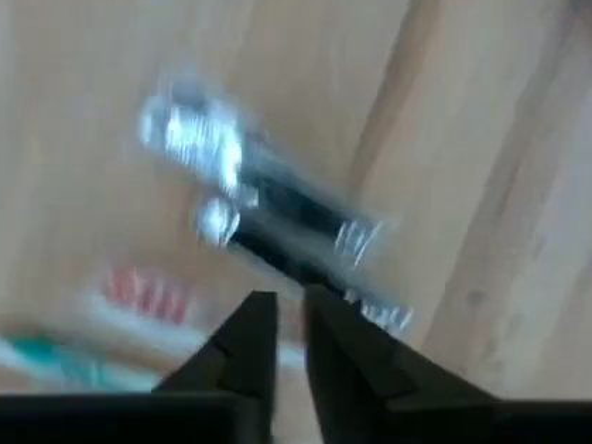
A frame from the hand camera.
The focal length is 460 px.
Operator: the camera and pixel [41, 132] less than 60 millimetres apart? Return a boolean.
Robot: False
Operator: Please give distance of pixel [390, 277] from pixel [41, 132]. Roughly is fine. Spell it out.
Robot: One hundred nineteen millimetres
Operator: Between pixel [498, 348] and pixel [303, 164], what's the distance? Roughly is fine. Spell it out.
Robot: Ninety-five millimetres
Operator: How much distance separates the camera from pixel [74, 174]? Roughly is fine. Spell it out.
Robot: One hundred thirty-two millimetres
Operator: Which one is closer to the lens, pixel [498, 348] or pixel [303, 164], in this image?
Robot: Pixel [303, 164]
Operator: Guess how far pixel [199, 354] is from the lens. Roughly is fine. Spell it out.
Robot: Seventy millimetres
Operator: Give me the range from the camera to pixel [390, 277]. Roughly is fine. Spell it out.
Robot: One hundred fifty-six millimetres
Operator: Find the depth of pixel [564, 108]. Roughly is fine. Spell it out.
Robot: One hundred fifty-seven millimetres
